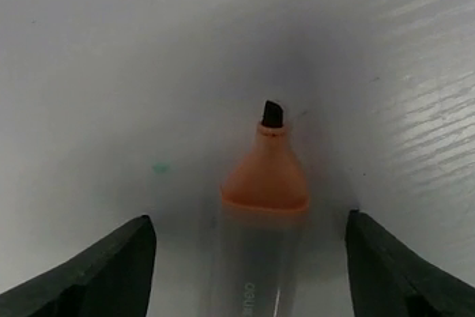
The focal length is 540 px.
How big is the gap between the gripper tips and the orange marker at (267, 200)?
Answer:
16 millimeters
